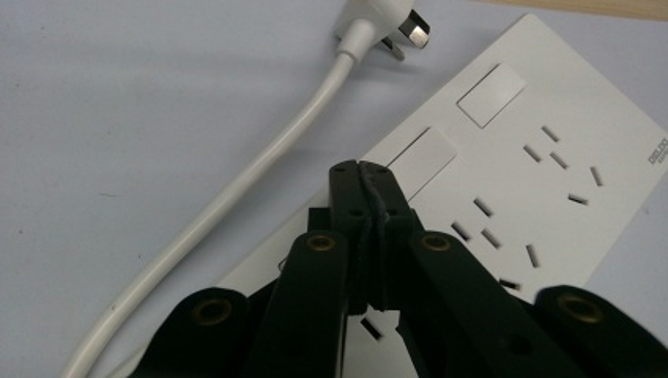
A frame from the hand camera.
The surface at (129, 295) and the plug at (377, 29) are 13.2 cm apart.
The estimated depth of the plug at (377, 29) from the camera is 13.6 cm.
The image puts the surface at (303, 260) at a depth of 6.7 cm.
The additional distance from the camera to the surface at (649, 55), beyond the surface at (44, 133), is 5.2 cm.
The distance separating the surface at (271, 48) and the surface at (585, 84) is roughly 13.4 cm.
